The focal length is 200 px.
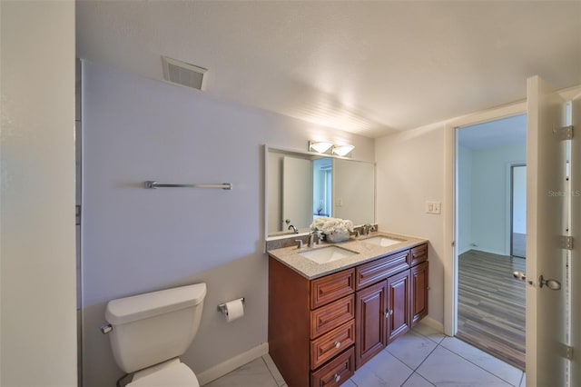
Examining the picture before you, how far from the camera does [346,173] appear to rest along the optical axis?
2.34 metres

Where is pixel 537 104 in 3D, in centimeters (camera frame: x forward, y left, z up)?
(99, -124, 44)

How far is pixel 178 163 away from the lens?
137cm

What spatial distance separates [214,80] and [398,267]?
2.08 metres

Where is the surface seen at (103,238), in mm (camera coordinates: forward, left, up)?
(1156, 1091, -263)

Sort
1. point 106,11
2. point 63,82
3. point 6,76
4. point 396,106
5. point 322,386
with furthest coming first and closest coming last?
1. point 396,106
2. point 322,386
3. point 106,11
4. point 63,82
5. point 6,76

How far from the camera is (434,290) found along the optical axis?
2.05 meters

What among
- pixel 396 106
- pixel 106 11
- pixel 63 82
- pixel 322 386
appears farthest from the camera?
pixel 396 106

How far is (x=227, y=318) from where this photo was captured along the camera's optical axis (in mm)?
1448

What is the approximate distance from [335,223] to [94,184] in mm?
1841

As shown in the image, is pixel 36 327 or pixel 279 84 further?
pixel 279 84

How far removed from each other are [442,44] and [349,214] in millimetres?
1695

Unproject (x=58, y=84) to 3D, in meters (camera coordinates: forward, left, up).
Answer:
(0.44, 0.51, 0.24)

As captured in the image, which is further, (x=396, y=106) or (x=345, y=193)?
(x=345, y=193)

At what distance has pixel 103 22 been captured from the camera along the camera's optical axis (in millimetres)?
865

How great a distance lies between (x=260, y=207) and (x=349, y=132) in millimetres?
1437

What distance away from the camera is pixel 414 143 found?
2215mm

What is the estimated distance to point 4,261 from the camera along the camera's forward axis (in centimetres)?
33

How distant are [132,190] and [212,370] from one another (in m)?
1.42

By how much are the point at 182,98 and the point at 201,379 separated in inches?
79.3

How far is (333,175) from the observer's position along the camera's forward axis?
2229 mm

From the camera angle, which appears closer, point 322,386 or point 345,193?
point 322,386

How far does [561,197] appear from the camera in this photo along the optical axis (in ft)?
3.98
